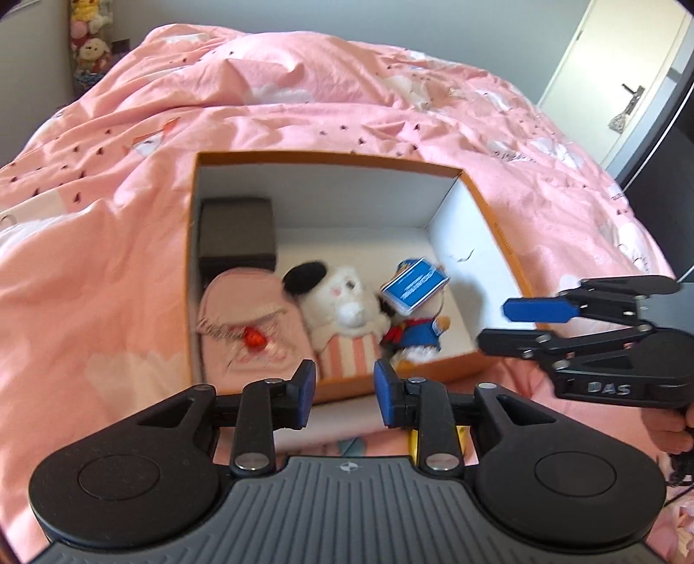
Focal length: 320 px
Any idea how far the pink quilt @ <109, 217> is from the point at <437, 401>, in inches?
About 14.2 in.
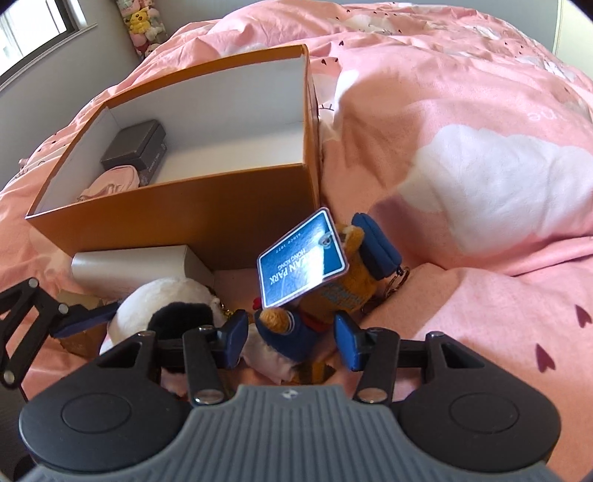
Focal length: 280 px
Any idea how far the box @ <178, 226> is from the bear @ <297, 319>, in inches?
About 4.4 in.
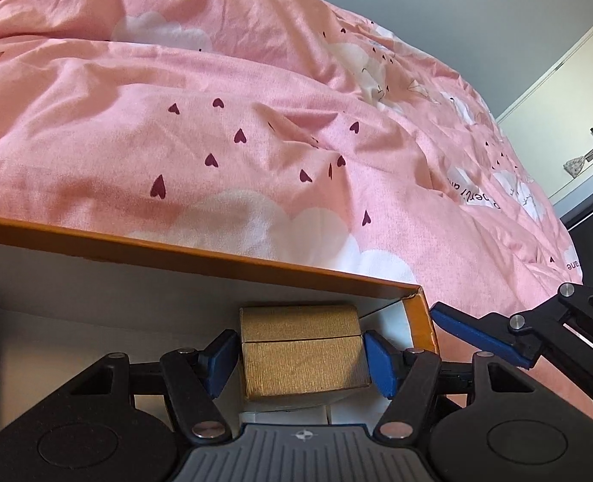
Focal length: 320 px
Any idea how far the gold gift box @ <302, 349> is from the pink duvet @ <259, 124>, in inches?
About 7.5 in.
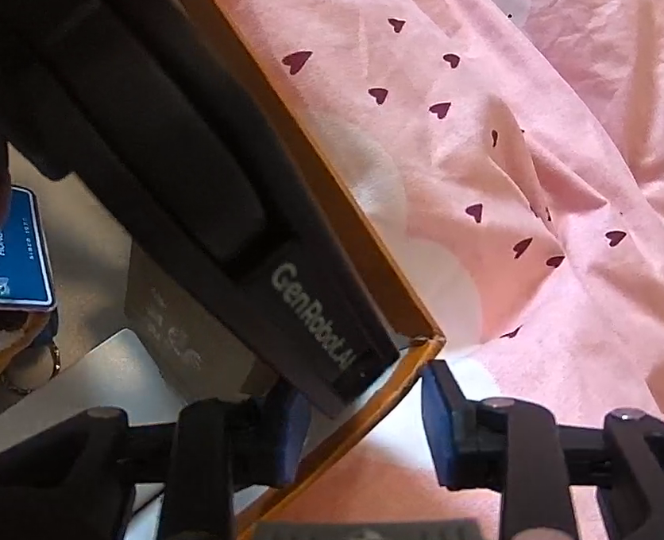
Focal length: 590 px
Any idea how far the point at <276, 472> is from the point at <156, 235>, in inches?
About 1.8 in.
